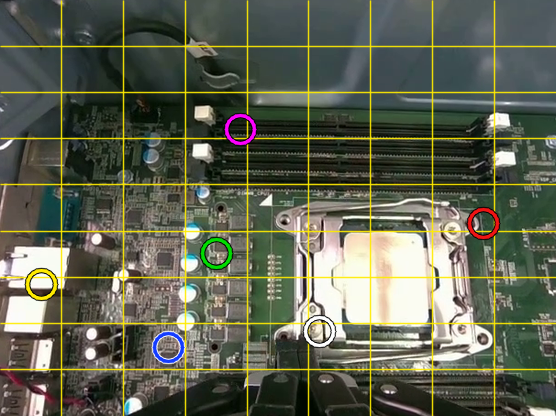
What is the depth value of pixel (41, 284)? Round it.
14 cm
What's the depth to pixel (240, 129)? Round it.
19 cm
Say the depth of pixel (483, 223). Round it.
19 cm
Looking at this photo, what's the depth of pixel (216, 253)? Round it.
18 cm
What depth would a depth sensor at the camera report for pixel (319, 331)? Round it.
16 cm
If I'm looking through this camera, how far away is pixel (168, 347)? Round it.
17 cm
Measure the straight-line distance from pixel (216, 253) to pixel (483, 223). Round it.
14 cm
